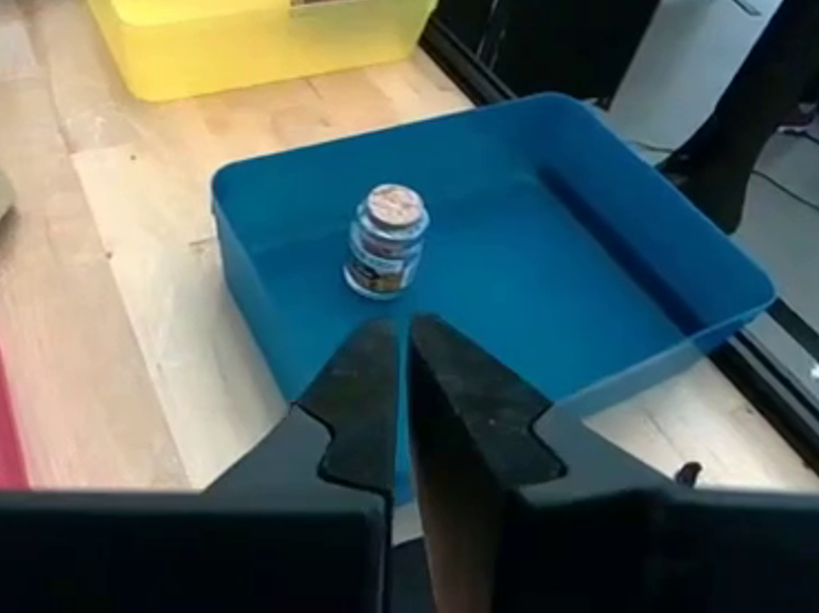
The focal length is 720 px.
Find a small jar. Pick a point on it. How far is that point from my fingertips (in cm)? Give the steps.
Where the fingertips would meet: at (395, 339), depth ≈ 10.9 cm
Small jar: at (391, 216), depth ≈ 37.7 cm
Ahead = object depth - fingertip depth = 37.7 - 10.9 = 26.8 cm
Right of the fingertips ≈ 2.4 cm
Down from the fingertips ≈ -1.9 cm
Distance = sqrt(ahead^2 + right^2 + down^2) = sqrt(26.8^2 + 2.4^2 + (-1.9)^2) = 27.0 cm
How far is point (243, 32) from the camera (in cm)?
49.7
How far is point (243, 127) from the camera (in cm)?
50.4
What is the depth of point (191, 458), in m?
0.333
